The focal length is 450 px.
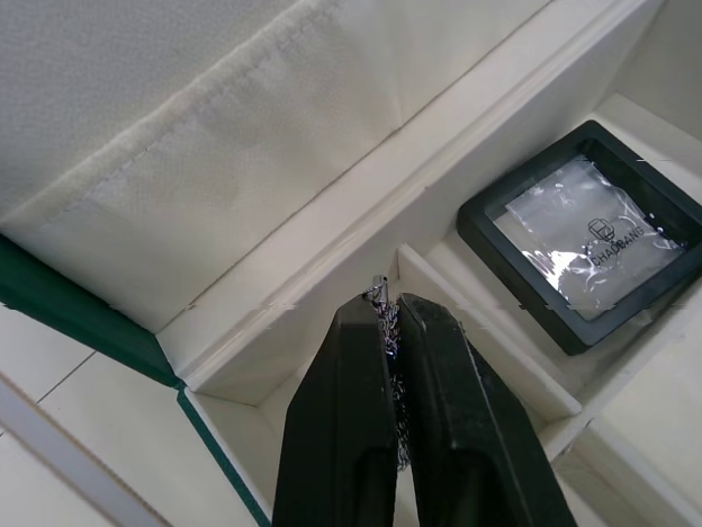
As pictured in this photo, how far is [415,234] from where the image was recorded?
0.538ft

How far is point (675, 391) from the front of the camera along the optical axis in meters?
0.16

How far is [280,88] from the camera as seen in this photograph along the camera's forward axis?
121mm

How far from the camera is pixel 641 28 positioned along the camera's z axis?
16.9 cm

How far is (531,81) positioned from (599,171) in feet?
0.17

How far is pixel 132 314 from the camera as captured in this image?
0.13m

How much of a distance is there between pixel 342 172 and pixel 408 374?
0.09 meters

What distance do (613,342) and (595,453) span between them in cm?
4.4

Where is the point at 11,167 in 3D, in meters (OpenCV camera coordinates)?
(-0.074, -0.021, 0.095)

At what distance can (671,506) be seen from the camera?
120 mm

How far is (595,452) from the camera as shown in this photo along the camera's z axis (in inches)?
5.37

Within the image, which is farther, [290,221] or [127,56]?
[290,221]

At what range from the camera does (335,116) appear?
0.14 metres

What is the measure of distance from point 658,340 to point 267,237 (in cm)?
13.1

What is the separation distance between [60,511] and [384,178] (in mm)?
199

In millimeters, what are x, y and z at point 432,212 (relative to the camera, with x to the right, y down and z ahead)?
(30, -19, 161)

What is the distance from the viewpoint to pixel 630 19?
6.40 inches

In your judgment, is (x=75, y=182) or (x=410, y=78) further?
(x=410, y=78)

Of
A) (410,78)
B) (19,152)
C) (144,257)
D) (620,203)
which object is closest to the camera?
(19,152)

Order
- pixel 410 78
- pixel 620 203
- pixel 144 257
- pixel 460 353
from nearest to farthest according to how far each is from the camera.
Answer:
pixel 460 353 → pixel 144 257 → pixel 410 78 → pixel 620 203

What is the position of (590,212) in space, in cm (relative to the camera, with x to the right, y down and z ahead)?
(9.8, -2.1, 18.2)

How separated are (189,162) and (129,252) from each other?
3.0 cm

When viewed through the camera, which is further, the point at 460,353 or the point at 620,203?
the point at 620,203
